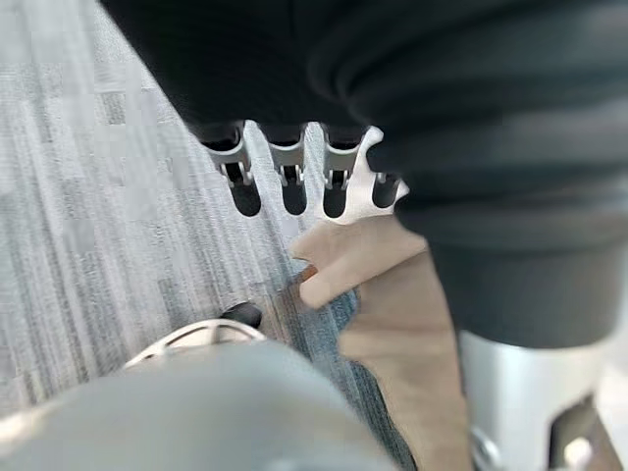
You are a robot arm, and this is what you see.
Q: Find the carpet. Give the pixel, then the depth in m. Write "none" for anything that's not in the picture.
A: (x=88, y=196), 0.536 m
Q: The surface at (x=341, y=169) is how far from the camera in m?
A: Roughly 0.154 m.
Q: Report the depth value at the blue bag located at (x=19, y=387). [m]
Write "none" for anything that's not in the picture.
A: none
